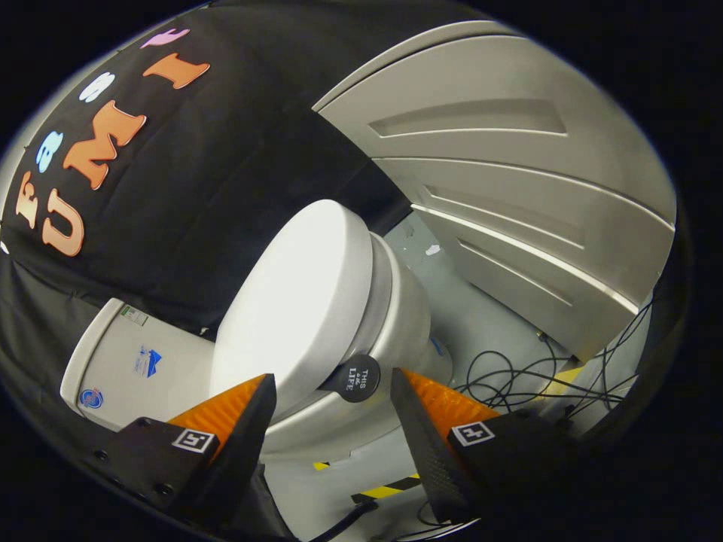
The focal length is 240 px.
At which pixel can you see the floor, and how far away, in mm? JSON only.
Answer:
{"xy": [483, 309], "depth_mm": 573}

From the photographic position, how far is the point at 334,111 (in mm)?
280

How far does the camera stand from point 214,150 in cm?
72.7

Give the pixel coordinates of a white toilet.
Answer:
(396, 324)

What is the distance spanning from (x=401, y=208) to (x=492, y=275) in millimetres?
916

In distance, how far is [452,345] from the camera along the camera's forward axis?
57.0 cm

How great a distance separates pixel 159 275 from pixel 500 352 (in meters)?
1.49

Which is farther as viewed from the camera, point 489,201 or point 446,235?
point 446,235

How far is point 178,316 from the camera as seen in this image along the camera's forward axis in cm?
116.6

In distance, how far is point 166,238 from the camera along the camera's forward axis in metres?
0.86

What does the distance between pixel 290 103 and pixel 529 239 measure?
1.00 m

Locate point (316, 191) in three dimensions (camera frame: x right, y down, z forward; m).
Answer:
(-0.199, -0.424, 1.057)

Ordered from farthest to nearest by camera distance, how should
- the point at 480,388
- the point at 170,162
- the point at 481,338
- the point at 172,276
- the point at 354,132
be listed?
the point at 172,276 > the point at 170,162 > the point at 481,338 > the point at 480,388 > the point at 354,132

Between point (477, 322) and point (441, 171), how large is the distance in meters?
0.46

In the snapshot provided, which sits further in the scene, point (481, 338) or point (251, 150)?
point (251, 150)

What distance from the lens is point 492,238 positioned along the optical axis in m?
0.29

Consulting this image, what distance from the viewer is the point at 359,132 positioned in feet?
1.03

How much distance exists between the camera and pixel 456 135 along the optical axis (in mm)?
179

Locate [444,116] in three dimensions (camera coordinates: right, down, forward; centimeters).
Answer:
(8.0, -15.6, 16.2)

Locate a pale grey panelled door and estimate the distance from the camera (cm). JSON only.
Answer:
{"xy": [504, 173], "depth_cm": 17.6}
